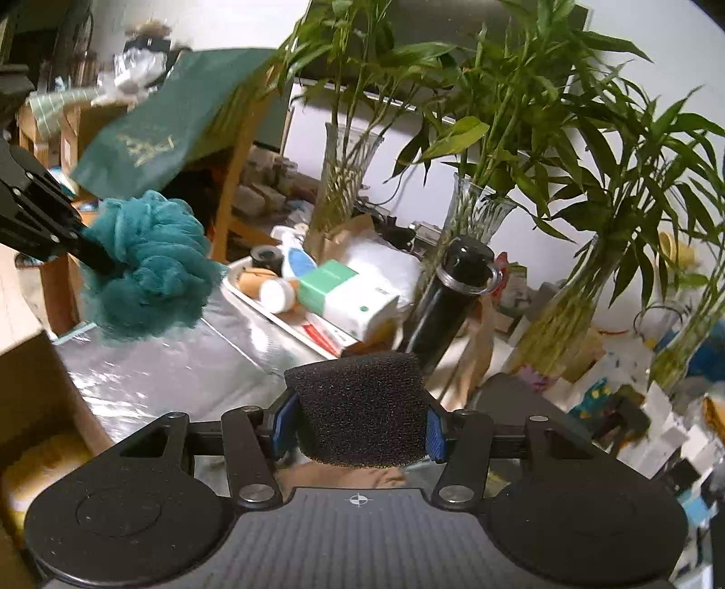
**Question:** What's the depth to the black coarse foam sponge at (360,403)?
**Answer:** about 124 mm

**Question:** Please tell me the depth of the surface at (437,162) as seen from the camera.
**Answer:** about 1028 mm

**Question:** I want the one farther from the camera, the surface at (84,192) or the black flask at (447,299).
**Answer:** the surface at (84,192)

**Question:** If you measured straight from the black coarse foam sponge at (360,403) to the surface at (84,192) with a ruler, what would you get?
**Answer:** about 1126 mm

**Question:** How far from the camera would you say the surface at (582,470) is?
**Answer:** about 56 mm

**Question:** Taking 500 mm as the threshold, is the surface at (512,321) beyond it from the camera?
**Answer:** yes

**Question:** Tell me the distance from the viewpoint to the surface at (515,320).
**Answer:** about 820 mm

